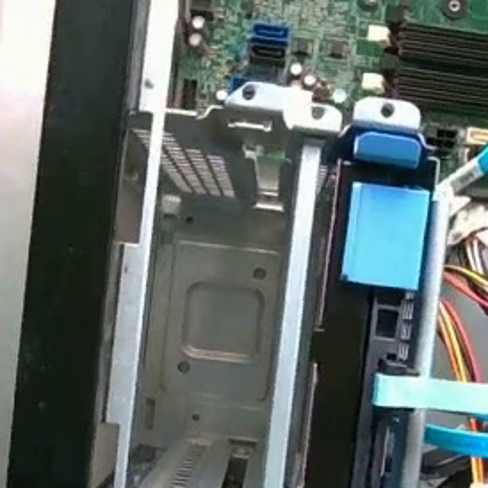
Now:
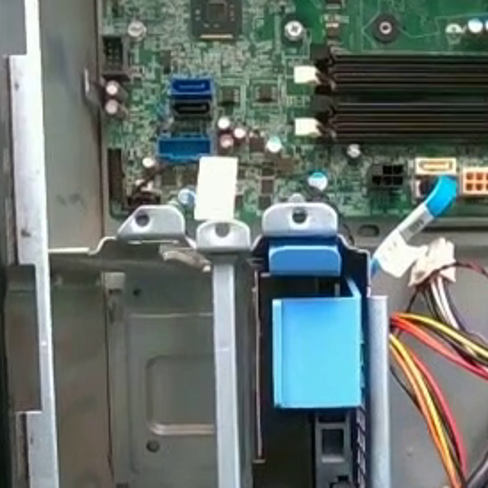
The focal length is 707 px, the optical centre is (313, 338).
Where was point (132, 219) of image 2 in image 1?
[239, 94]
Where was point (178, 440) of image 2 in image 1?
[208, 365]
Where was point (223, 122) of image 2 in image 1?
[295, 68]
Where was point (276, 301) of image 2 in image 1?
[356, 184]
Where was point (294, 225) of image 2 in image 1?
[382, 118]
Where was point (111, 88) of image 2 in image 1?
[197, 22]
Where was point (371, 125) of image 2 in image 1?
[430, 91]
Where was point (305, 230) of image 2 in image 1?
[391, 124]
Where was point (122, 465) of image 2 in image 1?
[152, 380]
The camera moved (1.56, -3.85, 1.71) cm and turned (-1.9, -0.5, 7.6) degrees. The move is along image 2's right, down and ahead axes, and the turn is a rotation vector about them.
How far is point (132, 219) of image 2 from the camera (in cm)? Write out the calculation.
Match in image 1: (239, 94)
Lens distortion: small
With the camera's turn undone = (239, 94) rotated by (1.9, 0.5, -7.6) degrees = (211, 80)
Shift in y = 80 − 219 = -139 px
Pixels from centre = 80 − 338 = -258 px
Depth = (focal length × move down − pixels from centre × move ahead) / shift = (707 × (-3.85) − (-258) × 1.71) / (-139) = (-2721.95 − (-441.18)) / (-139) = -2280.77 / (-139) = 16.4 cm
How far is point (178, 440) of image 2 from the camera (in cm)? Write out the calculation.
Match in image 1: (208, 365)
Lens distortion: small
With the camera's turn undone = (208, 365) rotated by (1.9, 0.5, -7.6) degrees = (217, 355)
Shift in y = 355 − 440 = -85 px
Pixels from centre = 355 − 338 = 17 px
Depth = (focal length × move down − pixels from centre × move ahead) / shift = (707 × (-3.85) − 17 × 1.71) / (-85) = (-2721.95 − 29.07) / (-85) = -2751.02 / (-85) = 32.4 cm
